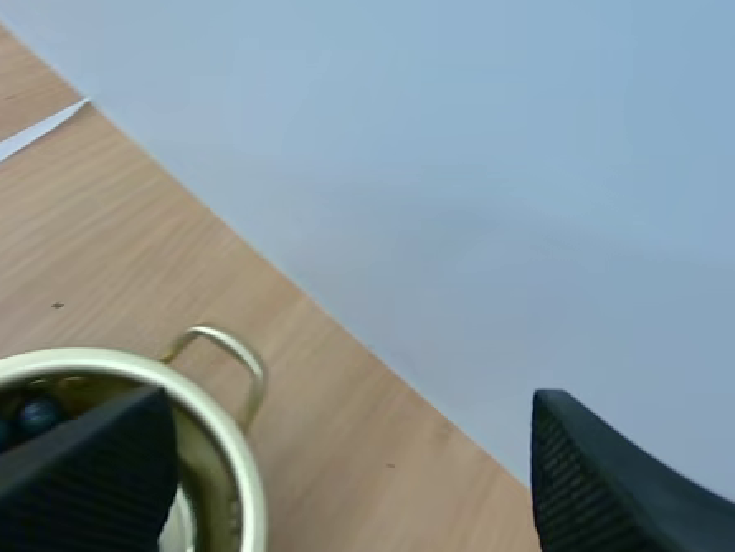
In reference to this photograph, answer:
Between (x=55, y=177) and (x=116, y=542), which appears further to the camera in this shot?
(x=55, y=177)

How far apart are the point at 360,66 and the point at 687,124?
0.15 m

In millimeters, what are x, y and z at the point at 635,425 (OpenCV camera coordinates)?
(146, 82, 340)

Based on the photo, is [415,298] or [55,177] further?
[55,177]

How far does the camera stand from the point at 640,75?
21.8 cm

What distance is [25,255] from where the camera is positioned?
15.95 inches

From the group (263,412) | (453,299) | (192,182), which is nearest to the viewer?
(453,299)

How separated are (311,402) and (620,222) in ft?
0.78

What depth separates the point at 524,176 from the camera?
10.97 inches

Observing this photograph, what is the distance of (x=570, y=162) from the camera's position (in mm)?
260

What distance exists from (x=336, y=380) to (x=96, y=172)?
0.21 m

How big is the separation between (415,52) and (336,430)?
0.812ft

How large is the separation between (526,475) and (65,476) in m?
0.39

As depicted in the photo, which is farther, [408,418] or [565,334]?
[408,418]

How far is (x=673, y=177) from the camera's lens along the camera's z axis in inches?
9.26

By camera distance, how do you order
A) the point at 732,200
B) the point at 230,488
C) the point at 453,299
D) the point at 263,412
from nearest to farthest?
the point at 732,200 < the point at 230,488 < the point at 453,299 < the point at 263,412

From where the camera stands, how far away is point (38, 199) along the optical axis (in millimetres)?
425

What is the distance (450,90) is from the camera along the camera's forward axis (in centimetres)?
27.4

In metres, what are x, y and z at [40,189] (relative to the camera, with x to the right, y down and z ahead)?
(-0.210, -0.056, 0.428)

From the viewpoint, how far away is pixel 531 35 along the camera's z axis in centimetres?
23.4

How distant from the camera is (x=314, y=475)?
0.40 metres

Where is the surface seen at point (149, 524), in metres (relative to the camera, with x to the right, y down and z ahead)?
(-0.036, 0.042, 0.113)

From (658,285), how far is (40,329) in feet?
1.11
